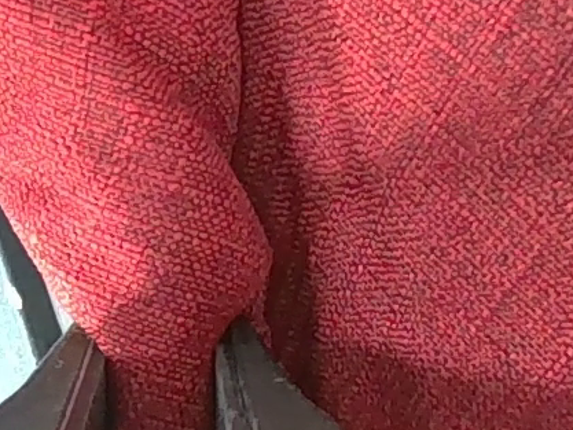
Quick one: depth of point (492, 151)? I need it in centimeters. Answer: About 10.5cm
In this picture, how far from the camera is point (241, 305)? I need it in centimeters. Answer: About 12.7cm
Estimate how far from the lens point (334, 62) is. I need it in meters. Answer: About 0.118m
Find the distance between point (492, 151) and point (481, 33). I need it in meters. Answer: About 0.013m
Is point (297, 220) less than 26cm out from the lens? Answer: Yep
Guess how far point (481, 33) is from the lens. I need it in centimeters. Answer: About 10.1cm
